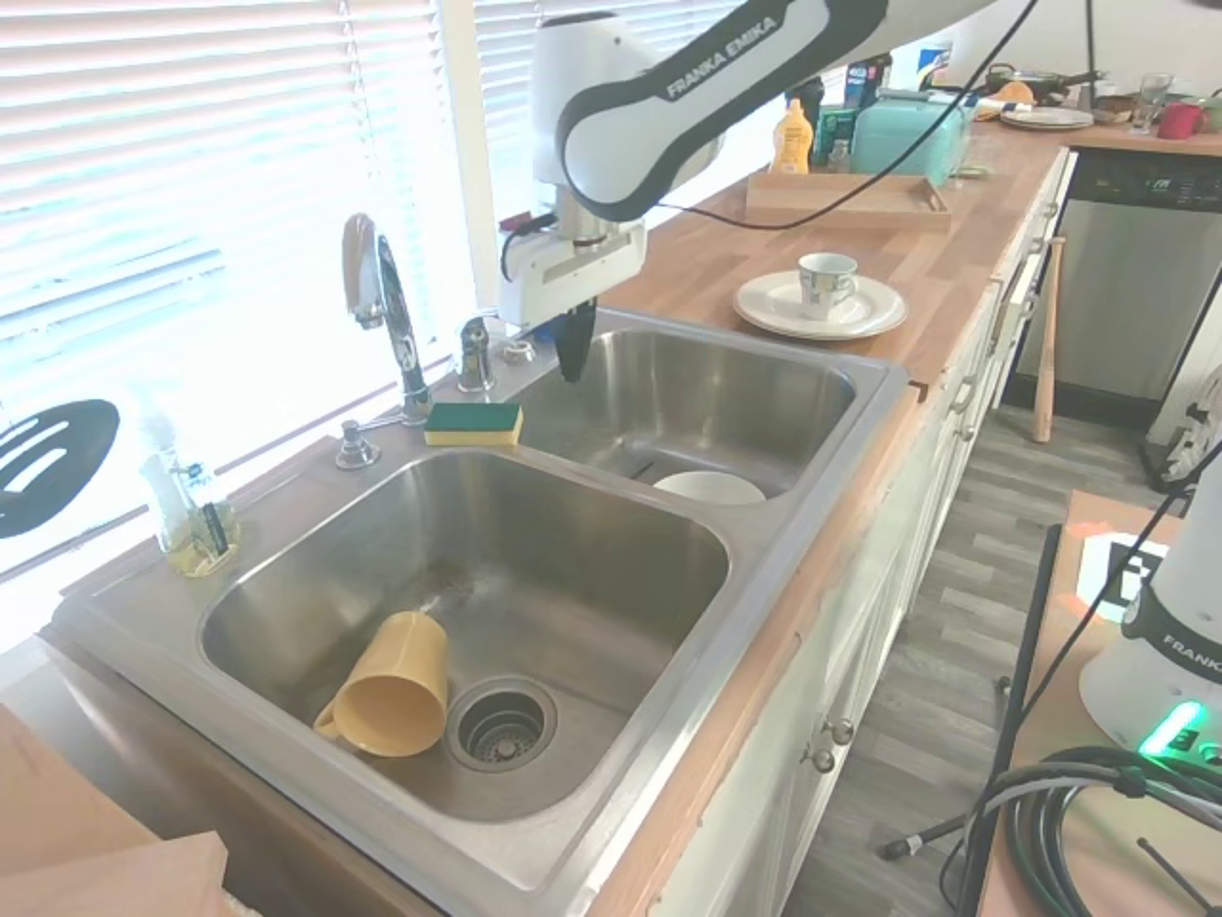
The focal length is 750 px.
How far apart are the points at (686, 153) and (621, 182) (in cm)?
5.2
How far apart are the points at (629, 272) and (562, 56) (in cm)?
24.2
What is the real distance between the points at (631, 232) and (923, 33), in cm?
34.4
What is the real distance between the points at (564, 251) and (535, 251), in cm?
4.0
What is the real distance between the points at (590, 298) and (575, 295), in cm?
3.9
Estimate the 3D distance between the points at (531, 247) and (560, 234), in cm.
3.7
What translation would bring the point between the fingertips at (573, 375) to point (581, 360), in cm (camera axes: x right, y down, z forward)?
0.9, -1.4, -2.0
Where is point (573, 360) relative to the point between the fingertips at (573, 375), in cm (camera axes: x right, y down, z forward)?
0.1, -1.3, -3.0
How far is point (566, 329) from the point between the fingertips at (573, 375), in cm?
6.8
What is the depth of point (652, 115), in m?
0.534
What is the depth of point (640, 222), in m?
0.784
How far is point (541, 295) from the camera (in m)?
0.712
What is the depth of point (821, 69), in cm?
50.6
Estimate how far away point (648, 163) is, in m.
0.550
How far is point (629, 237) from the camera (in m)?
0.795
